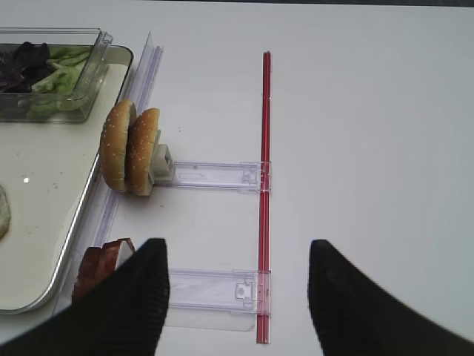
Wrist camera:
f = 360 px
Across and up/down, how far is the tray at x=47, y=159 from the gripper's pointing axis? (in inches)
left: 8.7 inches, then down: 2.9 inches
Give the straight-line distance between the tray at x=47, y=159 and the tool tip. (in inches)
14.9 inches
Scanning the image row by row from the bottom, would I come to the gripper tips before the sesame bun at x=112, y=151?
yes
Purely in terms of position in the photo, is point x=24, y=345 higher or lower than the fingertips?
lower
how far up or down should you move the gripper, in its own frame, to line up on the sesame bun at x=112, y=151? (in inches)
down: 1.3 inches
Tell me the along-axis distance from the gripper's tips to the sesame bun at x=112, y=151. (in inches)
8.3 inches
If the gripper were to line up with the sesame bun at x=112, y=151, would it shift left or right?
left
